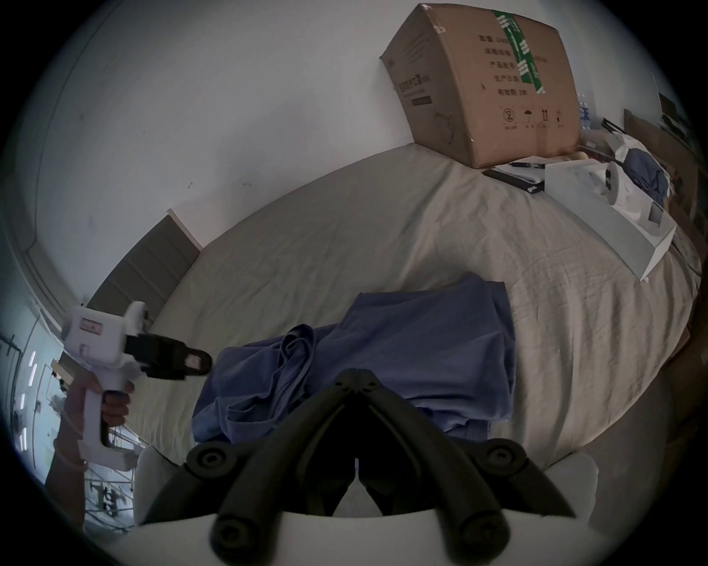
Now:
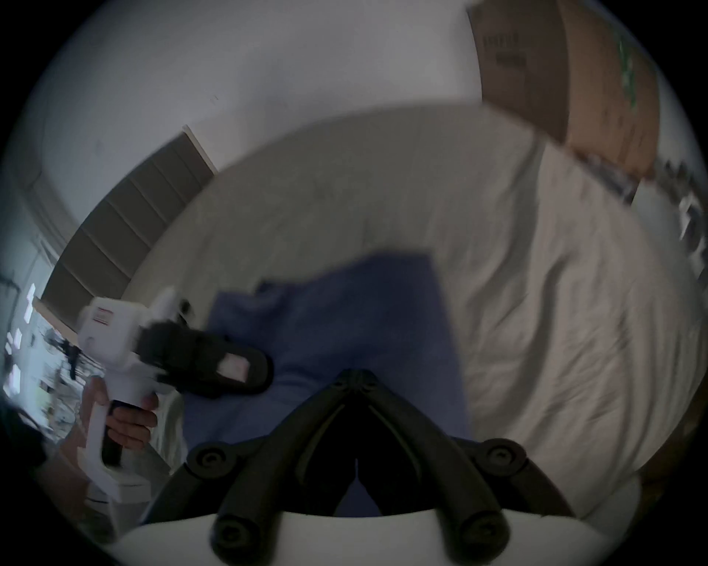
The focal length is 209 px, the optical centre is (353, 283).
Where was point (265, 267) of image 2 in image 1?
[243, 329]
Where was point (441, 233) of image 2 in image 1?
[345, 284]
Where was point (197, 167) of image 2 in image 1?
[185, 248]
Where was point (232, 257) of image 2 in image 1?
[222, 324]
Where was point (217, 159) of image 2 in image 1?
[201, 238]
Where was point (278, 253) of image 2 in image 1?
[250, 318]
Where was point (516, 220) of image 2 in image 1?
[403, 257]
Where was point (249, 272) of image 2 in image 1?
[233, 334]
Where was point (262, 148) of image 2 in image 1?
[238, 224]
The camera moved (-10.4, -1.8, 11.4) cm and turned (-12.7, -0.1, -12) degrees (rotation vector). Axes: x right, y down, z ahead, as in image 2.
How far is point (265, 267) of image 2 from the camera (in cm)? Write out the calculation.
Same point in image 1: (243, 329)
Lens distortion: too large to triangulate
Estimated depth ~ 25.9 cm
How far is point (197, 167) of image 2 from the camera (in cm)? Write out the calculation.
Same point in image 1: (185, 248)
Lens distortion: too large to triangulate
Estimated depth ~ 84.8 cm
